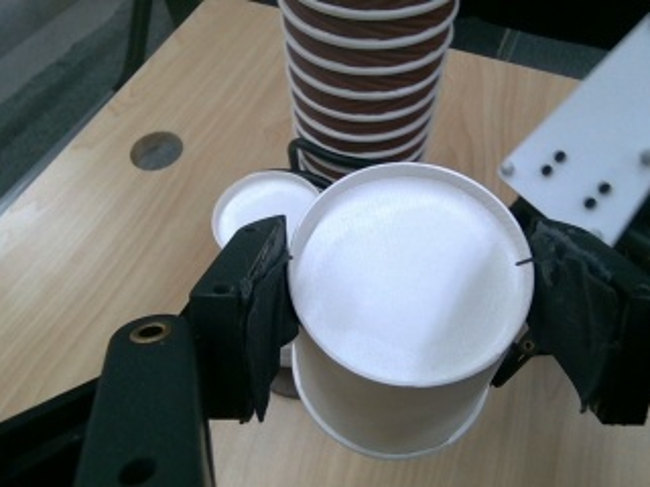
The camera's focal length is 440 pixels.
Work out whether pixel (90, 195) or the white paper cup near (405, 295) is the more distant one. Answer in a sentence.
Of pixel (90, 195) and the white paper cup near (405, 295), the more distant from the viewpoint is pixel (90, 195).
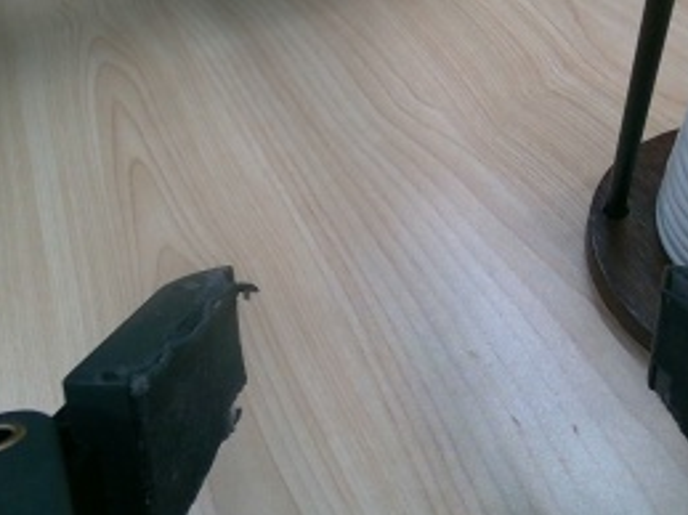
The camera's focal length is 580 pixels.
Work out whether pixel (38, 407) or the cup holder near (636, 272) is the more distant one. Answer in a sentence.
Of pixel (38, 407) and the cup holder near (636, 272), the more distant from the viewpoint is pixel (38, 407).
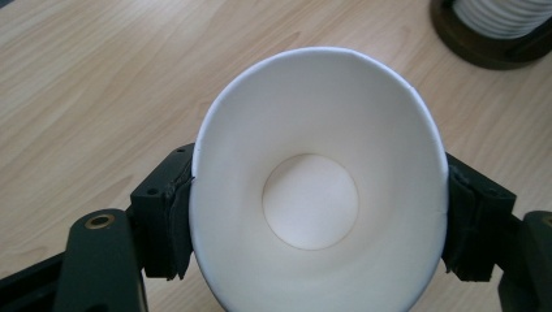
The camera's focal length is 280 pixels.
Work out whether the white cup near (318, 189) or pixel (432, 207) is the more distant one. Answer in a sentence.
Of the white cup near (318, 189) and pixel (432, 207), the more distant from the viewpoint is the white cup near (318, 189).
